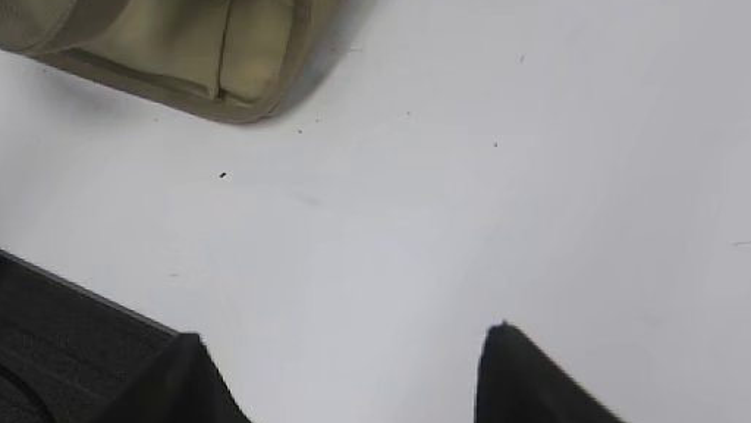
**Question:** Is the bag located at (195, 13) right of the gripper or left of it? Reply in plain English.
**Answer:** Left, I think.

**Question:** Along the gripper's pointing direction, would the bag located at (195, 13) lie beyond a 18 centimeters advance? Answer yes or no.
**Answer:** Yes

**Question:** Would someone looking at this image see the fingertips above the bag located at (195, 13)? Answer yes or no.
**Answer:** No.

